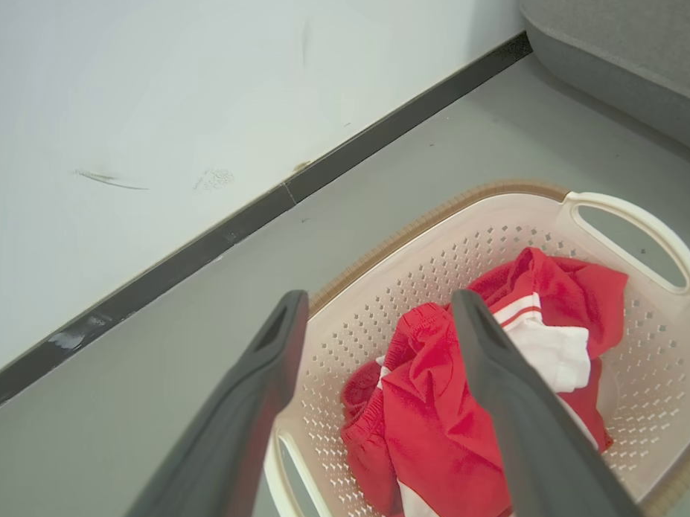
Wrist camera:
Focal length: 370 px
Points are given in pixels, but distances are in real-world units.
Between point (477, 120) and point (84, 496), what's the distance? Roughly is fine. Around 0.70m.
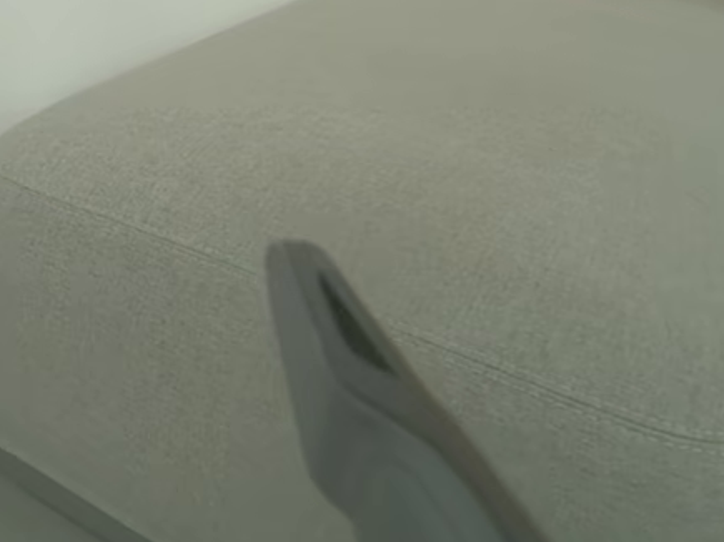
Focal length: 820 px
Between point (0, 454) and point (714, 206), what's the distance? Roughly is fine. Around 0.60m.
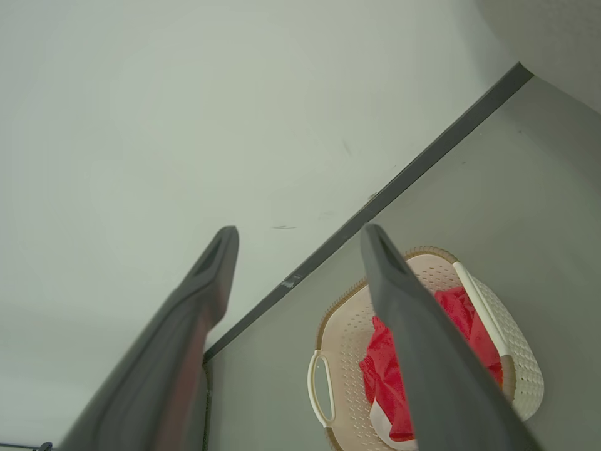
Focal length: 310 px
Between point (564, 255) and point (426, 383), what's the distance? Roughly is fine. Around 0.49m.
